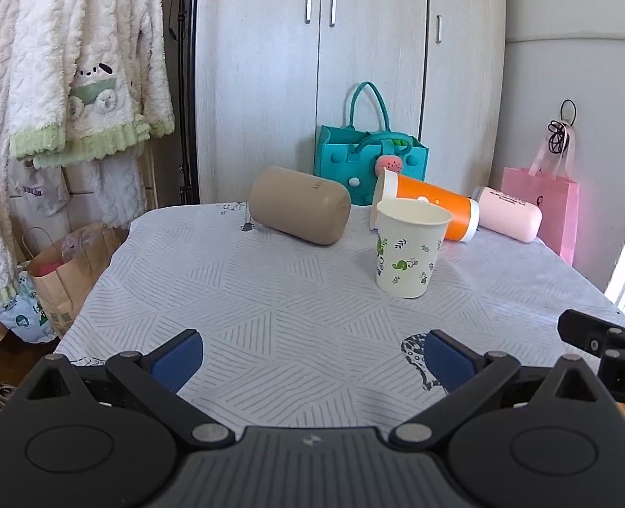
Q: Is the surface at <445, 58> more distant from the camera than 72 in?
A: No
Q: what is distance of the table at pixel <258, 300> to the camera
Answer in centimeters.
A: Approximately 30 cm.
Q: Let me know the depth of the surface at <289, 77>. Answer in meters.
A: That's 0.89 m.
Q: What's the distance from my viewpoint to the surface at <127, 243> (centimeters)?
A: Somewhere near 37 cm.
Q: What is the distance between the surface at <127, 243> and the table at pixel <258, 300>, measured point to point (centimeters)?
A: ~19 cm
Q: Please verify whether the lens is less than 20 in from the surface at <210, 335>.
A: Yes
